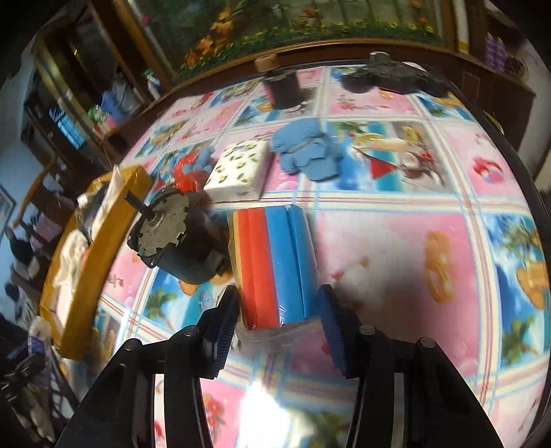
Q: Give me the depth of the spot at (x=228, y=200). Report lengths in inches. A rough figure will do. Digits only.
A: 8
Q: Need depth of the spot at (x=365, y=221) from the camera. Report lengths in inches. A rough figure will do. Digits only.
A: 6
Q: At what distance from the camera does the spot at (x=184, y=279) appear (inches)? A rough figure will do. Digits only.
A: 6
